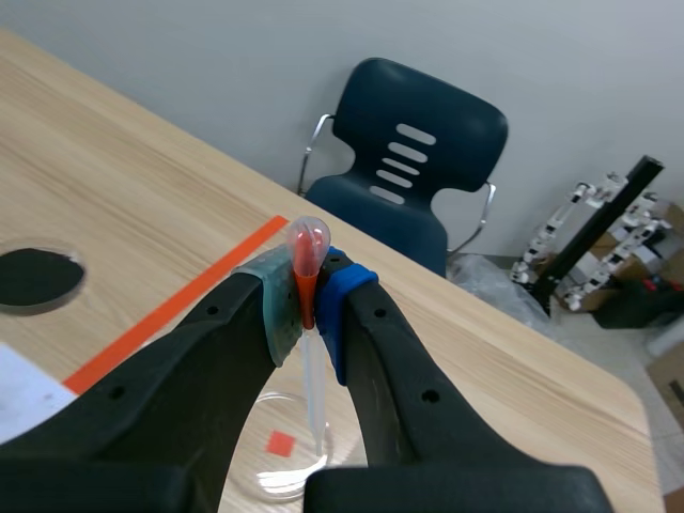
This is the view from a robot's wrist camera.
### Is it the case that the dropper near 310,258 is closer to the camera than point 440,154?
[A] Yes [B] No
[A] Yes

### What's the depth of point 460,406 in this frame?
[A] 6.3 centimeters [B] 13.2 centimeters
[A] 6.3 centimeters

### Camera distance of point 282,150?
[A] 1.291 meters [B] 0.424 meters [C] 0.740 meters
[A] 1.291 meters

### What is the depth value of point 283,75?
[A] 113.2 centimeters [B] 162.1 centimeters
[A] 113.2 centimeters

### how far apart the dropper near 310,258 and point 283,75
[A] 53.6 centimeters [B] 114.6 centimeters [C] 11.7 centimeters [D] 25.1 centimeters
[B] 114.6 centimeters

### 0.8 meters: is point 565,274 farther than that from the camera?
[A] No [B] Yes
[B] Yes

